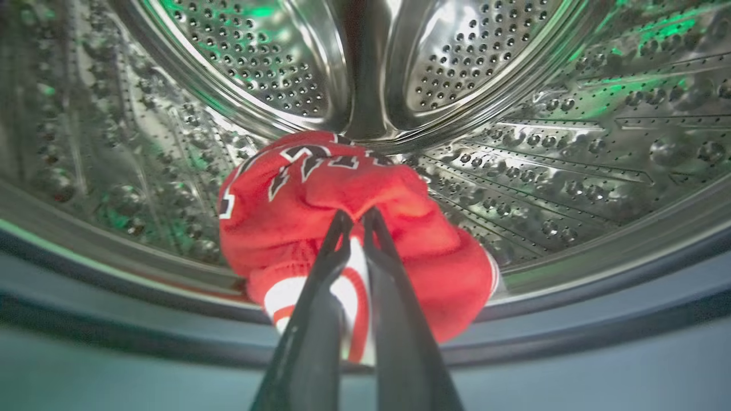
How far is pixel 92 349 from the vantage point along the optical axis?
0.11m

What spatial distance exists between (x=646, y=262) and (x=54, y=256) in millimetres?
289

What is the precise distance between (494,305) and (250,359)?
0.499 feet

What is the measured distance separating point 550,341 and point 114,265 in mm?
231

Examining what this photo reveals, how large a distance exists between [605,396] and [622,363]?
0.02m

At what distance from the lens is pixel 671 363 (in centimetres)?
11.4

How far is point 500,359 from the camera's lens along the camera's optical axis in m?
0.16

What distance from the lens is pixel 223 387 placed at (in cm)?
13.8

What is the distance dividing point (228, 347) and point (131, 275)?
63 millimetres

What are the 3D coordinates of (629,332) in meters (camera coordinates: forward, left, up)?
(0.131, -0.131, -0.066)

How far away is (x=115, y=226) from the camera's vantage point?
0.14 metres

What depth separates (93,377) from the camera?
0.348ft

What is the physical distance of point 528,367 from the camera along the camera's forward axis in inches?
5.90

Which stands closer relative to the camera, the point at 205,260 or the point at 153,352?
the point at 153,352

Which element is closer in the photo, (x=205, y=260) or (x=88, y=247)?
(x=88, y=247)

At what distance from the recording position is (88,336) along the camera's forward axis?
11.2 cm

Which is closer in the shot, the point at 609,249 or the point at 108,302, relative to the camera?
the point at 108,302

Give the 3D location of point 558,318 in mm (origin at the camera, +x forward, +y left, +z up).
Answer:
(157, -111, -69)

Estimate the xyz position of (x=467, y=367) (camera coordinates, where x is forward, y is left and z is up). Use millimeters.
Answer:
(162, -61, -100)

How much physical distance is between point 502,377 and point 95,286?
21.0cm

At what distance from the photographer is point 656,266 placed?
0.14 m
